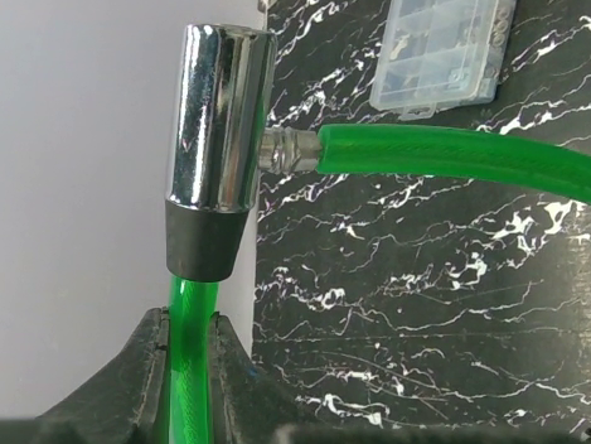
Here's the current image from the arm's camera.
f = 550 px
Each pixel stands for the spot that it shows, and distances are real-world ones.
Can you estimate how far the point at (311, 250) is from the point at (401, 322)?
187 mm.

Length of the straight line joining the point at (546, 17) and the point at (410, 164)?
501 mm.

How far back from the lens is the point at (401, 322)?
612 mm.

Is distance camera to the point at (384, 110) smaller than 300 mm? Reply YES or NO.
NO.

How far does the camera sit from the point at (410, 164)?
137 mm.

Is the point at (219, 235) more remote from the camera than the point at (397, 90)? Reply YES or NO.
NO.

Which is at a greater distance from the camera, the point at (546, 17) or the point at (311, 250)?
The point at (311, 250).

